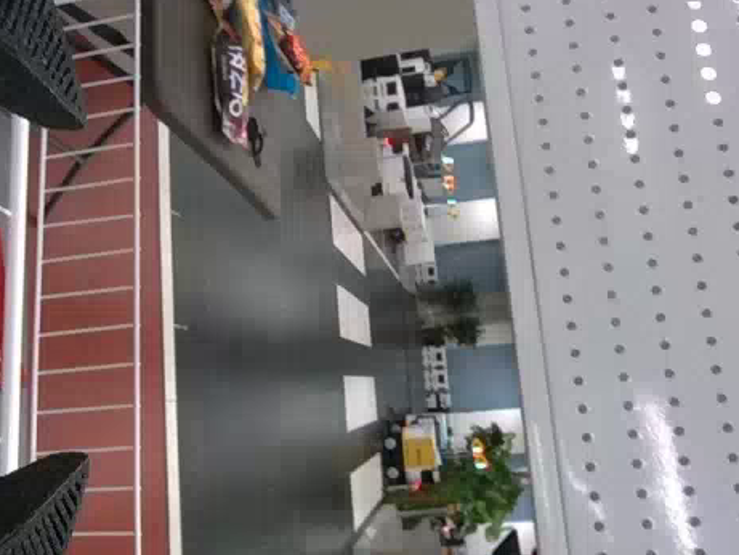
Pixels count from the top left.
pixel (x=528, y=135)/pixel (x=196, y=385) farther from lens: Pixel (x=196, y=385)
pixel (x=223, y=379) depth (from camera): 3309 mm
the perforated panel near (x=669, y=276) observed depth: 369 mm
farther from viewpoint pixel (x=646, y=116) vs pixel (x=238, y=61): Pixel (x=238, y=61)
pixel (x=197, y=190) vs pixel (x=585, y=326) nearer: Pixel (x=585, y=326)
